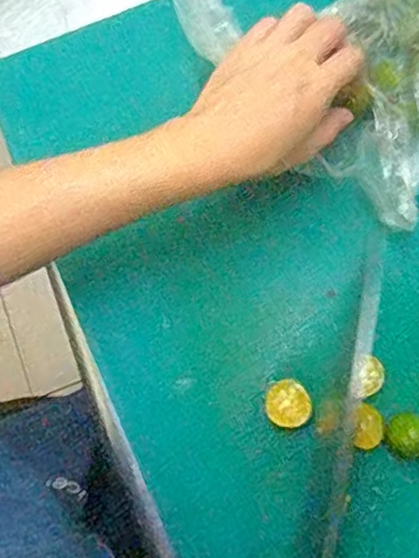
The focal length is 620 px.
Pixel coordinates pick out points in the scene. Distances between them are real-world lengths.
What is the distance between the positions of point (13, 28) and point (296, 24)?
9.29 inches

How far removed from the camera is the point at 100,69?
429mm

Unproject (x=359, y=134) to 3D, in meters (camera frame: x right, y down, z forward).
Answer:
(0.095, -0.092, 0.382)

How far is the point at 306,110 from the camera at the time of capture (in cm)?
31.6

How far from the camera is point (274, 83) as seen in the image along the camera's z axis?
0.317m

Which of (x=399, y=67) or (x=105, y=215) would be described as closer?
(x=105, y=215)

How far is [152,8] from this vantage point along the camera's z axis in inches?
16.56

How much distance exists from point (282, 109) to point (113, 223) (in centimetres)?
10.5

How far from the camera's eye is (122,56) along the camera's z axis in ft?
1.405

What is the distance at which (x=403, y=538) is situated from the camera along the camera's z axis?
36.0cm

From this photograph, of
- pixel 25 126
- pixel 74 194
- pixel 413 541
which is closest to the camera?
pixel 74 194

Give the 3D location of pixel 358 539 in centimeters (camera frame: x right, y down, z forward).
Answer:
(8.5, 14.8, 35.9)

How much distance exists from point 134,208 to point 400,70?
19.9cm

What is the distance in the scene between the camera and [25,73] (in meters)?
0.423

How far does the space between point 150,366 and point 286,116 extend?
177 millimetres

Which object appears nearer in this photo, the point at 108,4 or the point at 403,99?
the point at 403,99

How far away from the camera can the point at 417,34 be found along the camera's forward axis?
379mm

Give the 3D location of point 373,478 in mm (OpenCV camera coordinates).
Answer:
(96, 116, 363)

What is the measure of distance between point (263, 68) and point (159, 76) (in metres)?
0.135

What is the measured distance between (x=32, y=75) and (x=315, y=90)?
0.695ft

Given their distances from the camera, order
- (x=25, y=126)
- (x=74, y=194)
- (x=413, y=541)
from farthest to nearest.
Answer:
1. (x=25, y=126)
2. (x=413, y=541)
3. (x=74, y=194)

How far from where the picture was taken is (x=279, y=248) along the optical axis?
0.392 metres

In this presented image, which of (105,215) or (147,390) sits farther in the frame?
(147,390)
